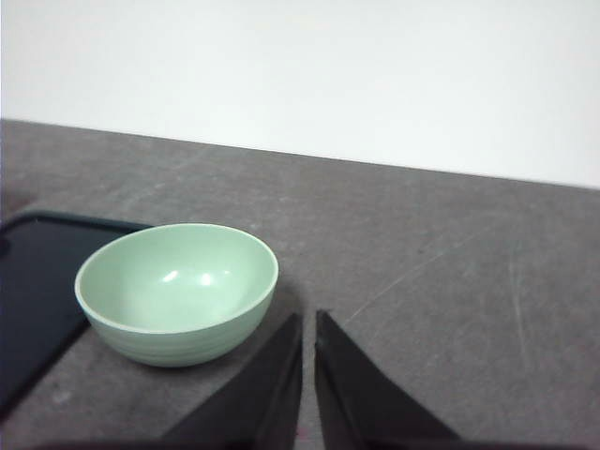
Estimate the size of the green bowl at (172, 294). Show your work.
True size ≈ 12.3 cm
Opposite edges: (76, 295), (272, 295)
Size in pixels = 272 − 76 = 196 px
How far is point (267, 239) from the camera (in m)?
0.463
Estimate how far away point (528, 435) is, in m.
0.267
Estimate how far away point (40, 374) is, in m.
0.278
